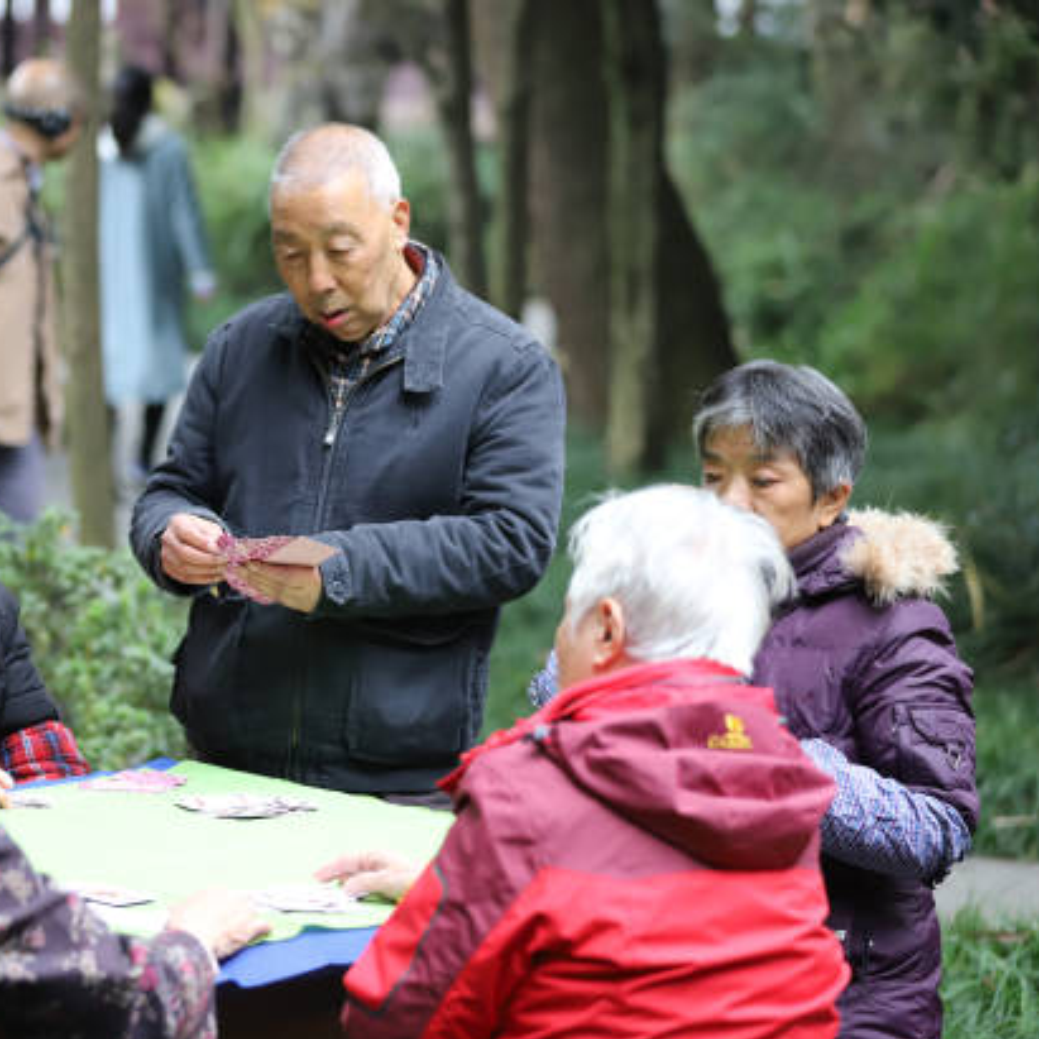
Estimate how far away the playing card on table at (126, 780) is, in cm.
370.6
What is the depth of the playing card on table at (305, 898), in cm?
300.6
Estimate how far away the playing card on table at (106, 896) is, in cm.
298.2
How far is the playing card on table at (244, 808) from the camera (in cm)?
351.9
